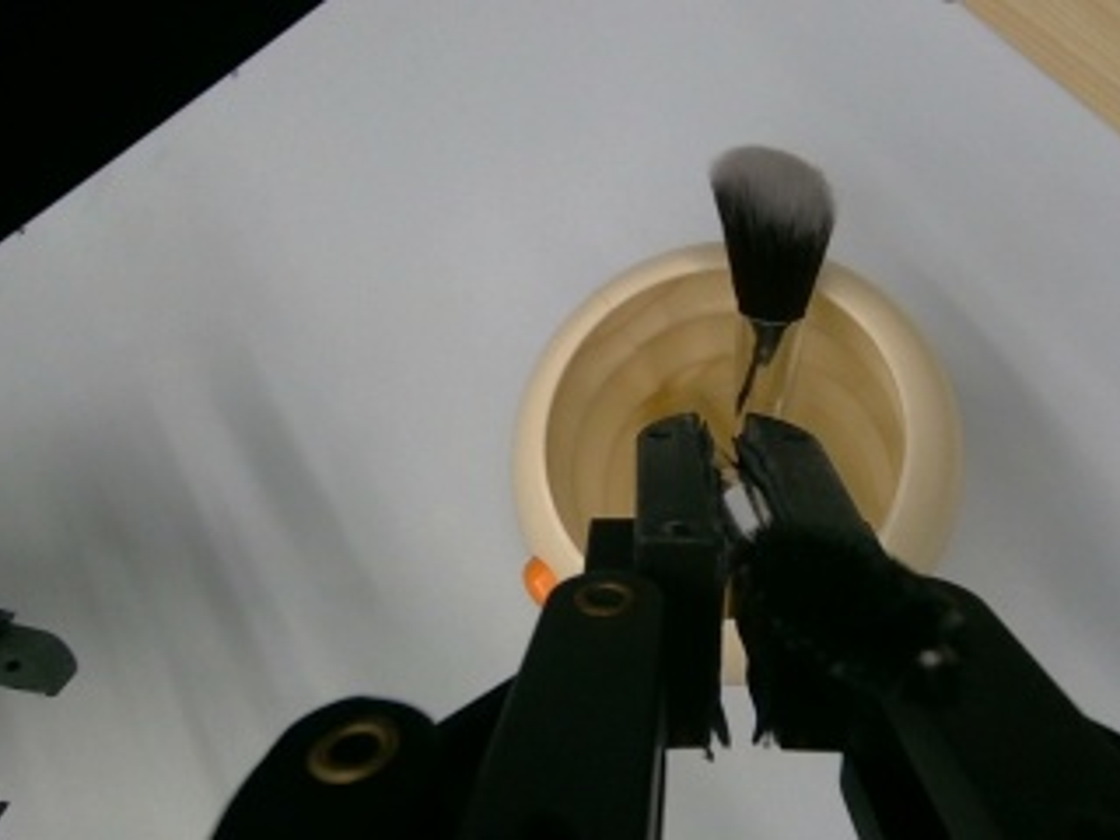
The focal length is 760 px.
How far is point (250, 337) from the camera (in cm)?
32.0
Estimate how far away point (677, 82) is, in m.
0.309
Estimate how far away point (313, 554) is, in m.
0.287
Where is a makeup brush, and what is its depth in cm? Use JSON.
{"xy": [775, 204], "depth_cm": 14.6}
